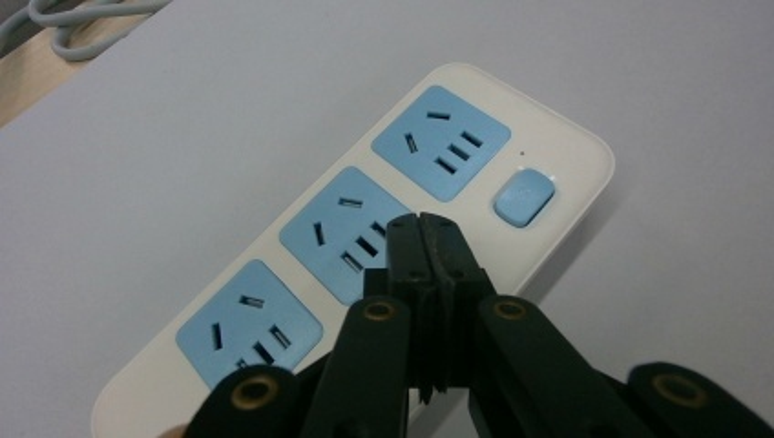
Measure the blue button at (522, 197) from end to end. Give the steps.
True size ≈ 1.9 cm
Edges: (503, 220), (543, 174)
Apparent size = sqrt((543 - 503)^2 + (220 - 174)^2) = 61 px
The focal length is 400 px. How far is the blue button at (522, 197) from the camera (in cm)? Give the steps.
Distance = focal length * true size / apparent size = 400 * 1.9 / 61 = 12.5 cm
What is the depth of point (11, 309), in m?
0.165
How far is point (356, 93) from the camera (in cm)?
18.6
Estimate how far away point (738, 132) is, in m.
0.151
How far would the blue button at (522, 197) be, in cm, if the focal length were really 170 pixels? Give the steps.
Distance = focal length * true size / apparent size = 170 * 1.9 / 61 = 5.3 cm
